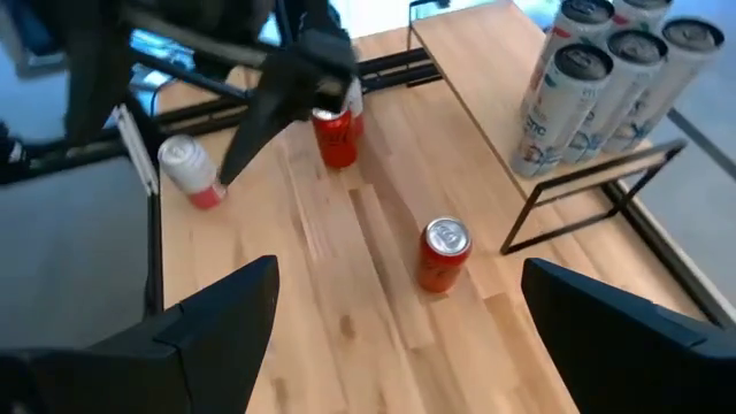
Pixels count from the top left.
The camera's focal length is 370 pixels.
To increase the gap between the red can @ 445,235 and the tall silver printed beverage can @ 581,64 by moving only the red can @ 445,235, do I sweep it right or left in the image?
left
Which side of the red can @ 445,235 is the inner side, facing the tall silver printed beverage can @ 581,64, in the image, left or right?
right
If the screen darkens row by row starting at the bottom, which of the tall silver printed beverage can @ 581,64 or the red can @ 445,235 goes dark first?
the red can
